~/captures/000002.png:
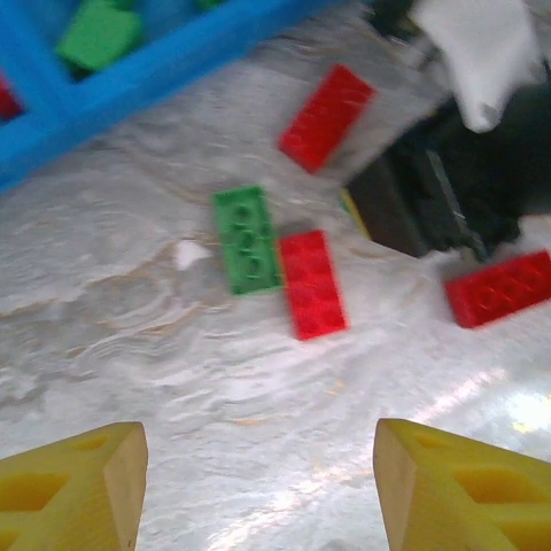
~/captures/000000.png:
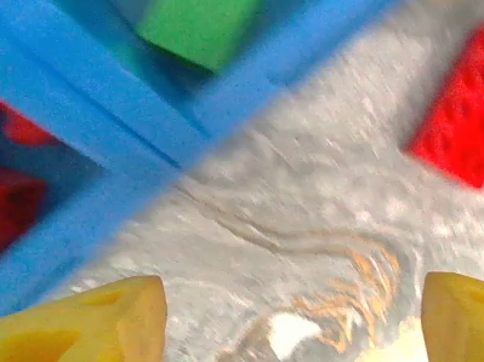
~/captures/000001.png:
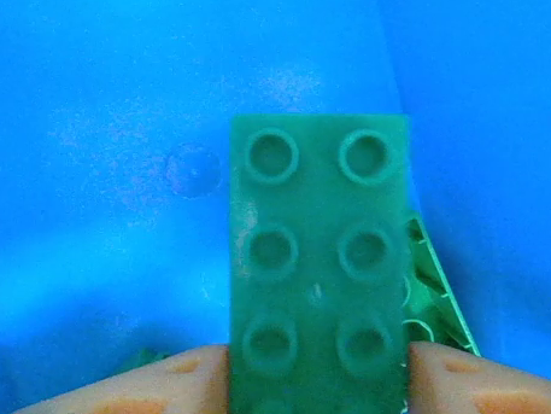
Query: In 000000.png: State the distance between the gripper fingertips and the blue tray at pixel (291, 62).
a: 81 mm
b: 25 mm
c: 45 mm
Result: a
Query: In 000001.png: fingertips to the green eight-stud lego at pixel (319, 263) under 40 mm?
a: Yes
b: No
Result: a
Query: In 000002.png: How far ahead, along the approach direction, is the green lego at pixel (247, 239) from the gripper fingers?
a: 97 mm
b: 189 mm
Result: b
